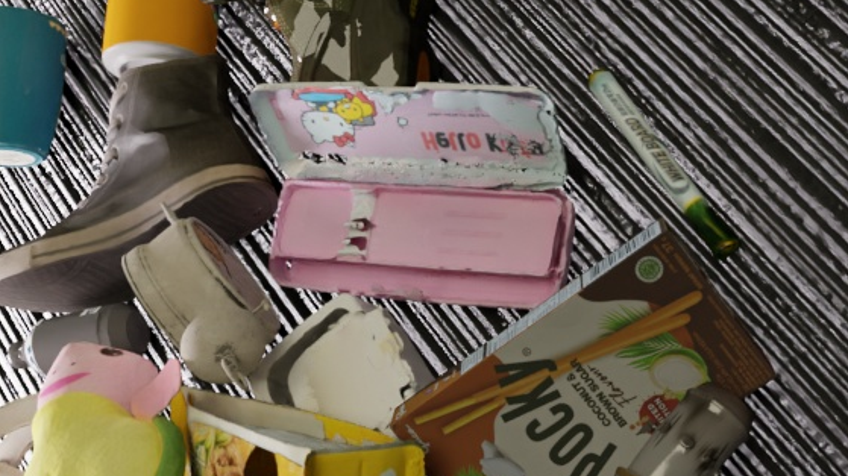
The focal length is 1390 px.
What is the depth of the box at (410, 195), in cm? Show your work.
Endpoints: (276, 211), (572, 211)
Real size ≈ 18.2 cm
Size in pixels = 572 − 276 = 296 px
Distance = focal length × real size / size in pixels = 1390 × 18.2 / 296 = 85.5 cm
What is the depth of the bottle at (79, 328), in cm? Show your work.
Endpoints: (8, 354), (147, 324)
Real size ≈ 10.1 cm
Size in pixels = √((147 − 8)² + (354 − 324)²) = 142 px
Distance = focal length × real size / size in pixels = 1390 × 10.1 / 142 = 98.9 cm
